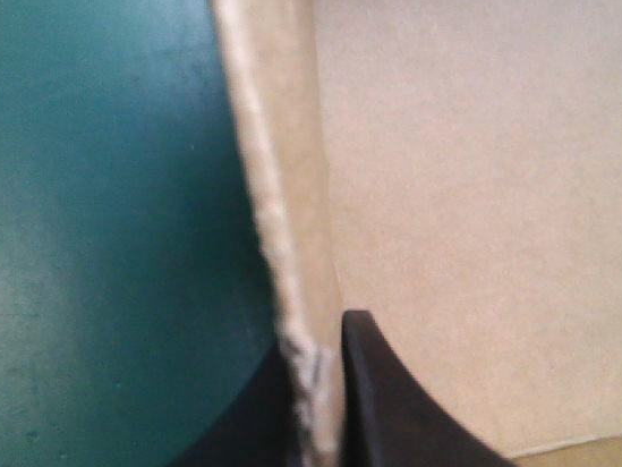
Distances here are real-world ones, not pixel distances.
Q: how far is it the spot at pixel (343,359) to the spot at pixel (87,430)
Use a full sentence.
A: In the real scene, the spot at pixel (343,359) and the spot at pixel (87,430) are separated by 11.8 cm, point to point.
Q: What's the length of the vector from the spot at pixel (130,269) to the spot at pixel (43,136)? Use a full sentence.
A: A string stretched from the spot at pixel (130,269) to the spot at pixel (43,136) would measure 4.6 cm.
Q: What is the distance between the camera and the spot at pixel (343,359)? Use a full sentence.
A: The camera is separated from the spot at pixel (343,359) by 10.1 cm.
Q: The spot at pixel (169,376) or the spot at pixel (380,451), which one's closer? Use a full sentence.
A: Comparing the spot at pixel (380,451) and the spot at pixel (169,376), the smaller distance from the camera belongs to the spot at pixel (380,451).
